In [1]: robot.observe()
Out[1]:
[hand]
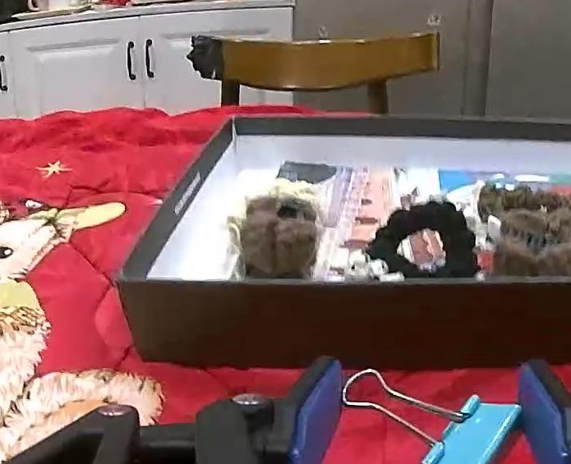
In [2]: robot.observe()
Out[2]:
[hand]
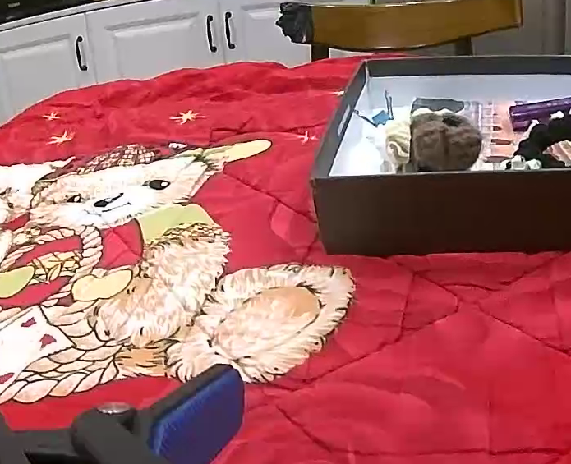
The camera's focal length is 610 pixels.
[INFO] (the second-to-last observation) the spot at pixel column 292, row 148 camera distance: 16.8 inches.
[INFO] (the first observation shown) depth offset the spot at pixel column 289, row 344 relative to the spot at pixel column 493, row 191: -3.4 inches.
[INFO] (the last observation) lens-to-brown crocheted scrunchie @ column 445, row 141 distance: 11.0 inches.
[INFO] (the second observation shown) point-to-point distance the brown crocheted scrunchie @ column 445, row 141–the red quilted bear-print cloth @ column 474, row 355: 4.3 inches.
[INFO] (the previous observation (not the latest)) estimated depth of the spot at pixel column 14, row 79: 70.7 inches.
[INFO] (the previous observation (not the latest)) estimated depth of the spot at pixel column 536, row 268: 9.7 inches.
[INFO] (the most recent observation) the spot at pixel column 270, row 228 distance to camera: 12.9 inches.
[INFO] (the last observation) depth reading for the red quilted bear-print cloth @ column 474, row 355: 8.5 inches.
